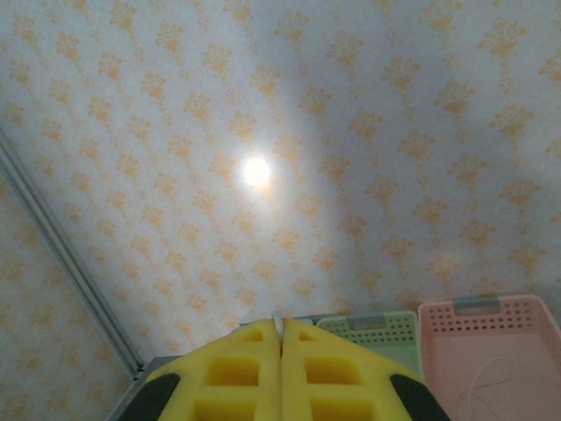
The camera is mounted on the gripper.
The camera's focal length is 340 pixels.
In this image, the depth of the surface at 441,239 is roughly 63.3 cm.
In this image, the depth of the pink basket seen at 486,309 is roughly 64.7 cm.
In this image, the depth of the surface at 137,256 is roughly 83.9 cm.
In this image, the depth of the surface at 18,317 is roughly 75.2 cm.
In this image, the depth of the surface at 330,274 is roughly 72.4 cm.
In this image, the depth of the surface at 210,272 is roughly 80.2 cm.
